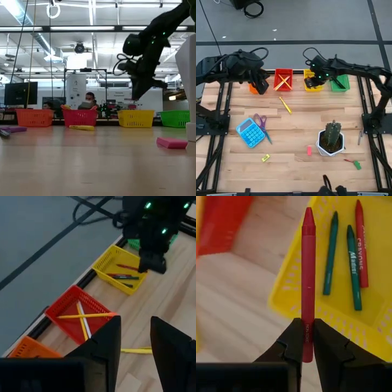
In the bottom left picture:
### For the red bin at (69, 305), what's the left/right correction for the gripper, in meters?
left 0.165 m

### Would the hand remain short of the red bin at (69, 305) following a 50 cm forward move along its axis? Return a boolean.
false

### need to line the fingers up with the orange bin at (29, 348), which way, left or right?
left

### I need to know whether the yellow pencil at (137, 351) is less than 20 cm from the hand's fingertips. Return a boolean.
false

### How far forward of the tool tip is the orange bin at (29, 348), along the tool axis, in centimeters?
27.4 cm

